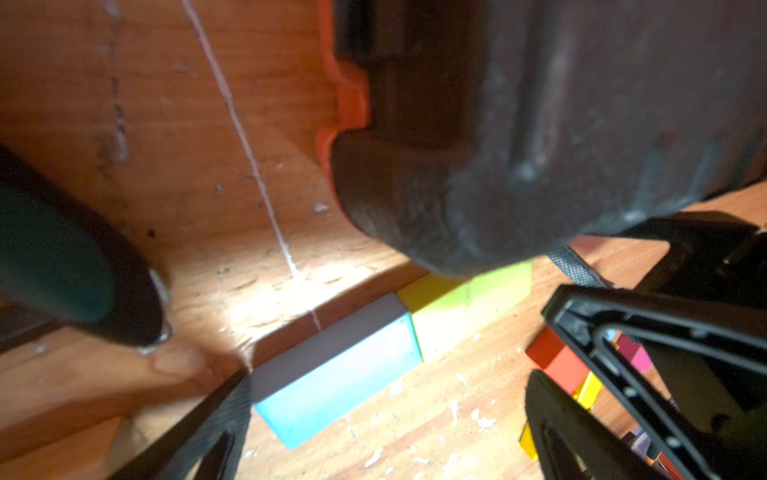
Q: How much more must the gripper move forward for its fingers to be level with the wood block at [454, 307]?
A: About 2.1 centimeters
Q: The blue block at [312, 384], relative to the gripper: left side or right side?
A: Left
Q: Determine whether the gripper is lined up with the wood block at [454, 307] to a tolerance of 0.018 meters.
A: No
